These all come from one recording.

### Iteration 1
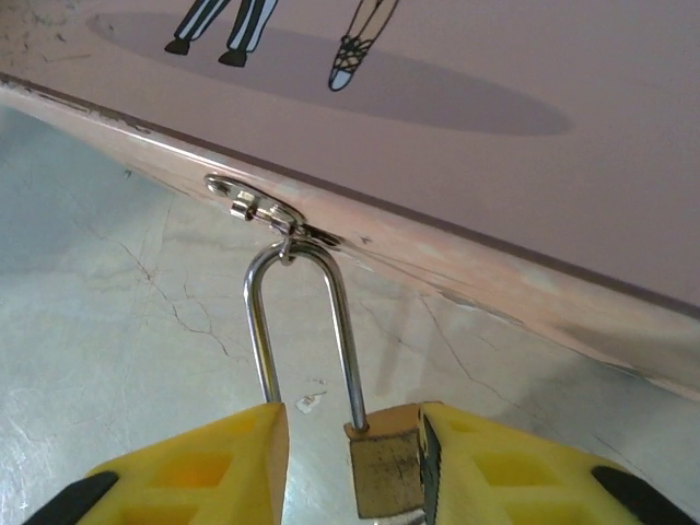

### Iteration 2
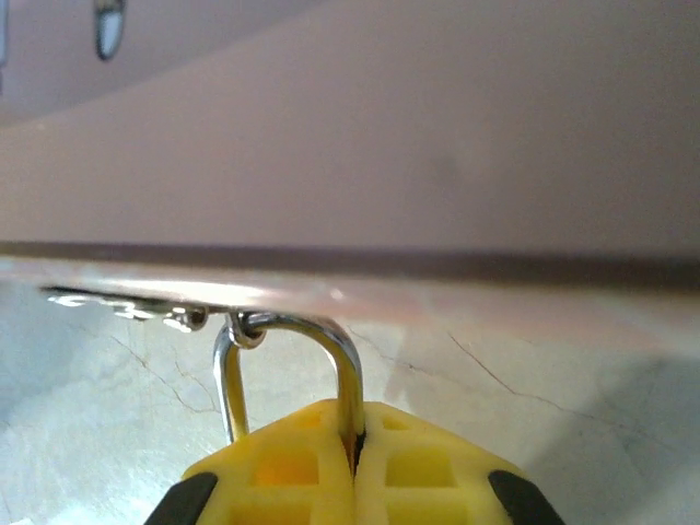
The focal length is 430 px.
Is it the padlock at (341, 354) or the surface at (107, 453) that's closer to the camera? the padlock at (341, 354)
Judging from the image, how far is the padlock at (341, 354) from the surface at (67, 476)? 18.2 cm
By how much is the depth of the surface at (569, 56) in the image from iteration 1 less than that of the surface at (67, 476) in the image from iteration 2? 13.0 cm
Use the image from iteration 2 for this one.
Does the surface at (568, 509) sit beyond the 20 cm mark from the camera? nope
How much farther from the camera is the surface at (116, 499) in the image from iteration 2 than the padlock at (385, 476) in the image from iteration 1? 5.9 cm
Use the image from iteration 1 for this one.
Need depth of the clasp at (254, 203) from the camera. 8.4 cm
